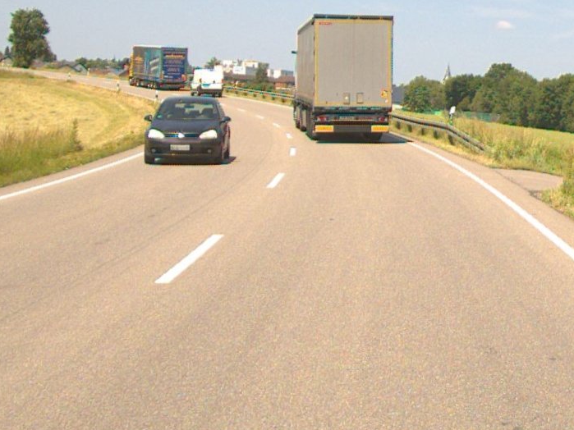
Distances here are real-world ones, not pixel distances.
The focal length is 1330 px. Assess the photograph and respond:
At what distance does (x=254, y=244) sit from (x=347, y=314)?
4855 mm

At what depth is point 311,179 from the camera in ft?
83.1

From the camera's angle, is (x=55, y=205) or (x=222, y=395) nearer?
(x=222, y=395)

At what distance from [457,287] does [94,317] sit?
304cm

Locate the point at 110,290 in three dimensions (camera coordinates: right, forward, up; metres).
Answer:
(-1.41, 11.24, -0.57)

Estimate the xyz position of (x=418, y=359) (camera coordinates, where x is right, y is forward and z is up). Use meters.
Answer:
(0.79, 7.99, -0.82)

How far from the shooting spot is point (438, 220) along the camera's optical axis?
673 inches

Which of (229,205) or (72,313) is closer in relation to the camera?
(72,313)

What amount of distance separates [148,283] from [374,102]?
3087cm

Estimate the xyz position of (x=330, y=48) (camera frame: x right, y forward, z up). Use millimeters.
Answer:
(1351, 41848, 5001)

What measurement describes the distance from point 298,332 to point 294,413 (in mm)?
2281

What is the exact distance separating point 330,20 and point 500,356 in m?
34.5

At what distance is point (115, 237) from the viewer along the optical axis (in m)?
15.3

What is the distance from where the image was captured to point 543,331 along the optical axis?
894 centimetres

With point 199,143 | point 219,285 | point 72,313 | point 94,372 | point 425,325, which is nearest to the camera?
point 94,372

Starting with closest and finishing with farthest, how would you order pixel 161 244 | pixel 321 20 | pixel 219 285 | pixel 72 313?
1. pixel 72 313
2. pixel 219 285
3. pixel 161 244
4. pixel 321 20

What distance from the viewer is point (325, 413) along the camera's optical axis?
6704 mm

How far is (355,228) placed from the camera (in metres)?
16.1

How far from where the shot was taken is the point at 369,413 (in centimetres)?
667

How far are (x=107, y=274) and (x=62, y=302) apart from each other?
1.77m

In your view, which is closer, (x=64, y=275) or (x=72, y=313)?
(x=72, y=313)

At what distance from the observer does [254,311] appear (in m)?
9.95

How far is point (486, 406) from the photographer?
6811mm
